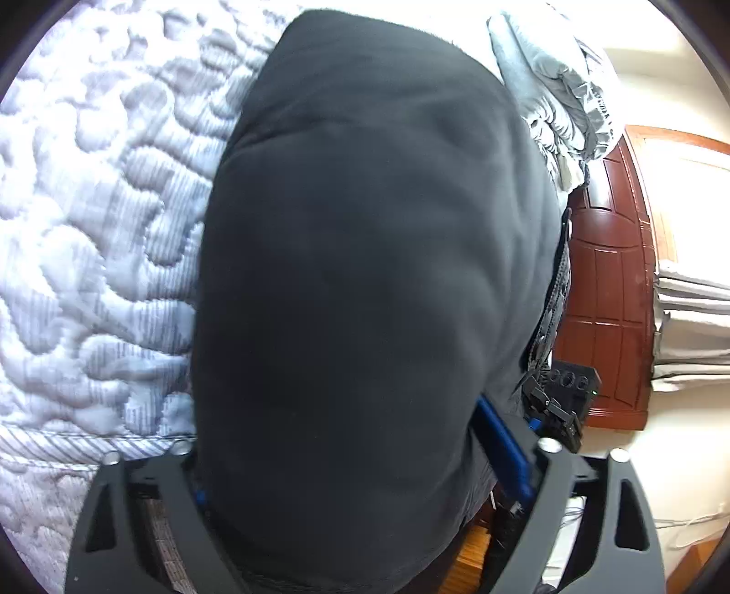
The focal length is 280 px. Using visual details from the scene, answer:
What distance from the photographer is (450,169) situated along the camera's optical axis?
0.217ft

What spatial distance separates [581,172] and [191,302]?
1.43 m

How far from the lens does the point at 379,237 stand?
0.06 metres

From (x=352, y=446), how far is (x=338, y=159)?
0.220 ft

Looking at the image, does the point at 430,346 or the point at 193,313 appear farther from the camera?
the point at 193,313

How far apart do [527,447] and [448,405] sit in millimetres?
34

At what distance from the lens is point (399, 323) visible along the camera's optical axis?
6.2 centimetres

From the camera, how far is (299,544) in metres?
0.06

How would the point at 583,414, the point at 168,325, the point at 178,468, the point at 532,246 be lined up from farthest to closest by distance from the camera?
the point at 583,414
the point at 532,246
the point at 168,325
the point at 178,468

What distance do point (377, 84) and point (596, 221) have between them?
148.6 centimetres

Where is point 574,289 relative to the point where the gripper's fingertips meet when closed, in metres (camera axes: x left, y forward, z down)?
(-0.957, 0.883, -0.132)

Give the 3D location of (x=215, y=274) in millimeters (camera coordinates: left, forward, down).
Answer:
(38, 63, -9)

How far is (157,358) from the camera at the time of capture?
79mm

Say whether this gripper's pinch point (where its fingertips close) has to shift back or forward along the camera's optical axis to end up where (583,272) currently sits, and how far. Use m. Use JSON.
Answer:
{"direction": "forward", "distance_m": 0.862}

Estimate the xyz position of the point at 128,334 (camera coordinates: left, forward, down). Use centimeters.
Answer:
(8.0, 7.0, 0.8)

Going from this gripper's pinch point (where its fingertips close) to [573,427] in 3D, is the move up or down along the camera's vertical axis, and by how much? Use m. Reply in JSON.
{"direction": "down", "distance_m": 0.098}

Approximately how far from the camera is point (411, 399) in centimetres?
6.5

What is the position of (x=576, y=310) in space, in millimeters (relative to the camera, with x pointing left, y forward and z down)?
(-955, 995, -2)

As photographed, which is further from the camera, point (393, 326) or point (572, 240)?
point (572, 240)

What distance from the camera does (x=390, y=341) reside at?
62 millimetres

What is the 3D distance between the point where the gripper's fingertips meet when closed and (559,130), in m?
1.14

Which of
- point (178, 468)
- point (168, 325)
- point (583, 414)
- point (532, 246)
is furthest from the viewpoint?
point (583, 414)

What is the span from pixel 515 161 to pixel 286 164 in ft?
0.29

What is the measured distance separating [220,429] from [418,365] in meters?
0.05

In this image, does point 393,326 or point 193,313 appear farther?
point 193,313

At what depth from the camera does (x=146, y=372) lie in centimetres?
7.6

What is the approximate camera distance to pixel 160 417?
8.1cm
